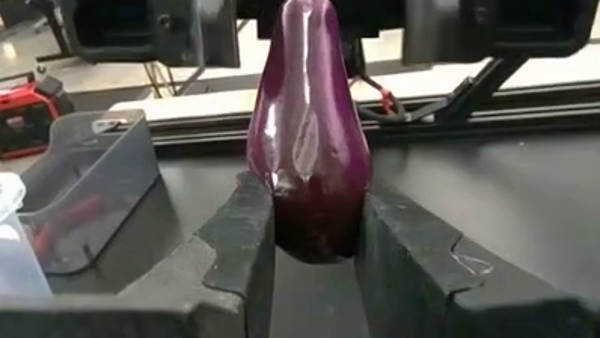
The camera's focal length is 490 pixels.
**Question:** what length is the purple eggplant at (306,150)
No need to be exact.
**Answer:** approximately 2 inches

